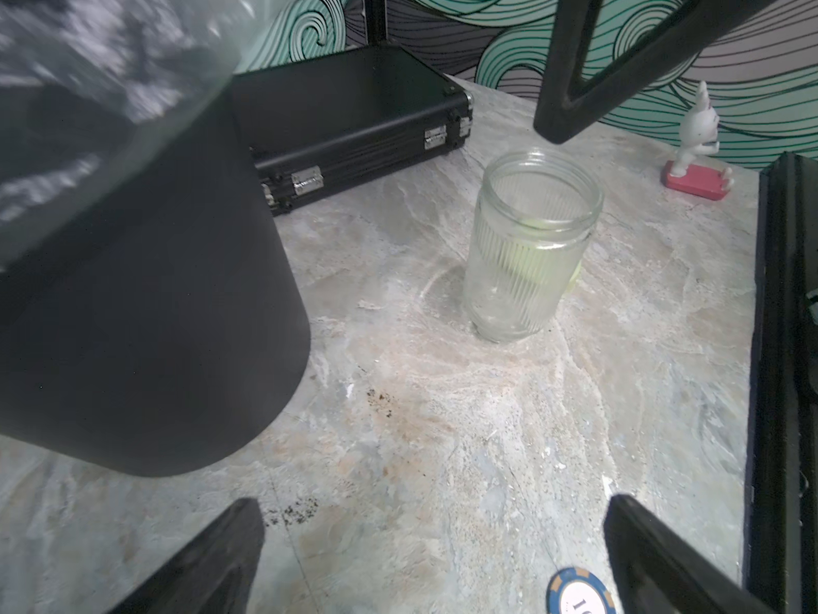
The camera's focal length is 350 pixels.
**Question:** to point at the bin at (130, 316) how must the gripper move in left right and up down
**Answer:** Move 12.2 centimeters to the left and 2.3 centimeters up.

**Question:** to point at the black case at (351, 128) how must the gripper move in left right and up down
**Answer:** Move 9.2 centimeters to the left and 8.3 centimeters up.

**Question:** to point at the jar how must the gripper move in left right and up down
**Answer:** Move 6.2 centimeters to the right and 2.0 centimeters up.

